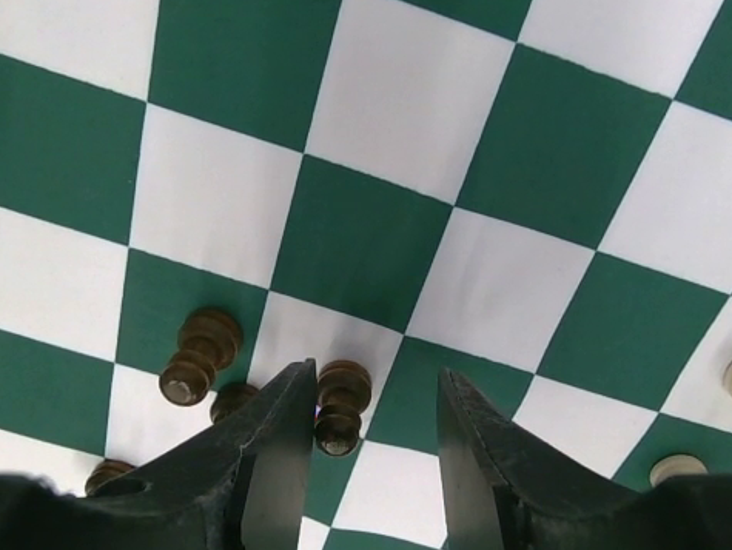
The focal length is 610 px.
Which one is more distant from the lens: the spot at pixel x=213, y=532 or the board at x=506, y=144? The board at x=506, y=144.
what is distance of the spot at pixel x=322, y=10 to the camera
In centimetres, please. The depth is 12.9 cm.
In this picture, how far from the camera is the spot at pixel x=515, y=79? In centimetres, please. Estimated at 13.1 cm.
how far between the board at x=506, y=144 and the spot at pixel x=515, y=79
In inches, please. I get 0.5 in.
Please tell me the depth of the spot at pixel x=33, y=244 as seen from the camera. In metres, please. Close to 0.156 m.
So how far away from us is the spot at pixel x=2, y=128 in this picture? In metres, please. The depth is 0.145 m.
